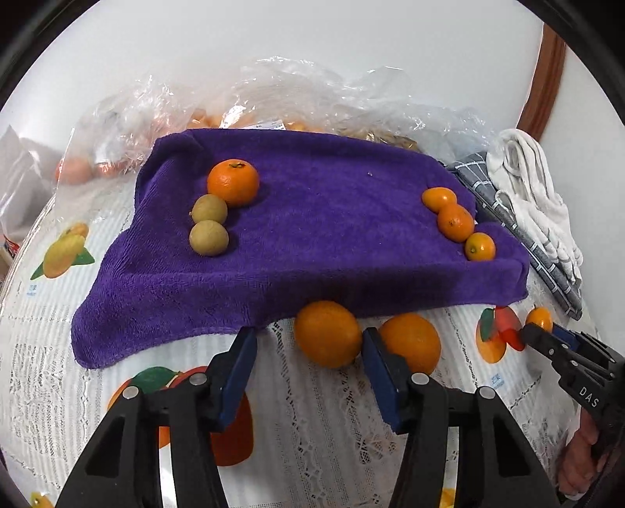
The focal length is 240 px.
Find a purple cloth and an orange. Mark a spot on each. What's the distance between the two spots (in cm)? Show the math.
Purple cloth: pixel (337, 224), depth ≈ 19.2 cm
Orange: pixel (328, 335), depth ≈ 10.5 cm
Difference in the image plane ≈ 6.8 cm
Depth difference = 19.2 − 10.5 = 8.7 cm
Total distance = √(difference in the image plane² + depth difference²) = √(6.8² + 8.7²) = 11.0 cm
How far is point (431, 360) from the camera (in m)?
0.11
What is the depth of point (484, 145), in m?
0.30
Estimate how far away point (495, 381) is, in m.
0.12
